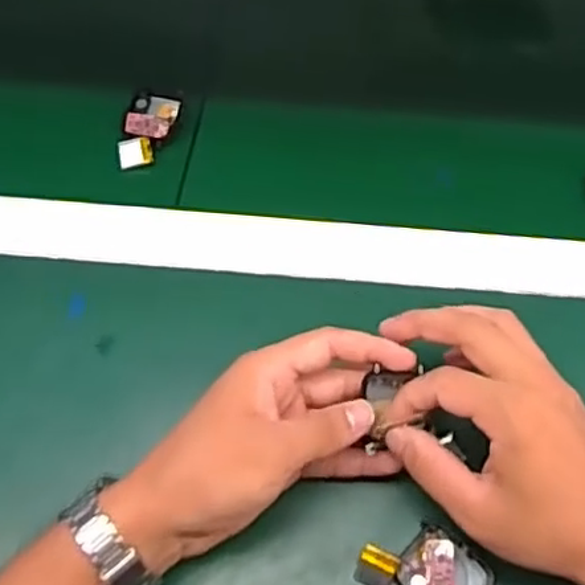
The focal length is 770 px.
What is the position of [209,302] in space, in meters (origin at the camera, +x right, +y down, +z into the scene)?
(-0.048, 0.004, 0.480)

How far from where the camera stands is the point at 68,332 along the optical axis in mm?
471

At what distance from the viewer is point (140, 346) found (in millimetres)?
474

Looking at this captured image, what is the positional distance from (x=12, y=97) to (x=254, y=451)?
432mm

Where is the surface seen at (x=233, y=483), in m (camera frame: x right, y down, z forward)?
(-0.025, 0.084, 0.363)

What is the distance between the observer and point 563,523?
339 mm

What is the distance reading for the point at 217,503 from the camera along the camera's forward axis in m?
0.362

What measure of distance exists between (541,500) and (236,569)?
16.1 cm

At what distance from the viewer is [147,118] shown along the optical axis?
53.4 cm

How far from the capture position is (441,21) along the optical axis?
1.154 m

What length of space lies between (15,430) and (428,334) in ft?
0.757

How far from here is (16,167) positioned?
68.6 cm

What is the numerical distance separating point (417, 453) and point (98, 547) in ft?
0.479

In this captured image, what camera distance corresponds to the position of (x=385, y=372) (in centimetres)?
39.4

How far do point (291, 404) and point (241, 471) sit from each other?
0.048 meters

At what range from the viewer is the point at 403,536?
41.0cm

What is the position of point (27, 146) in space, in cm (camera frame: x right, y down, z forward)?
(-22.4, -12.7, 68.0)
